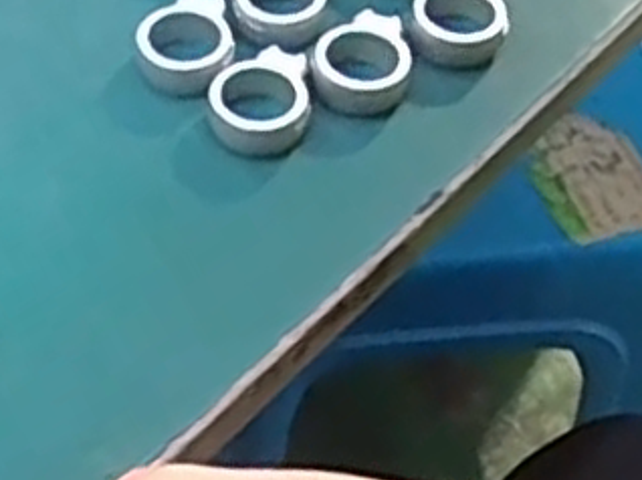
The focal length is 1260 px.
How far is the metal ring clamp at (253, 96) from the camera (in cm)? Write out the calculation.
Edge pixels: (266, 49), (266, 158)
Physical size ~ 2.8 cm
Size in pixels = 158 - 49 = 109 px
Depth = focal length * physical size / size in pixels = 1260 * 2.8 / 109 = 32.4 cm
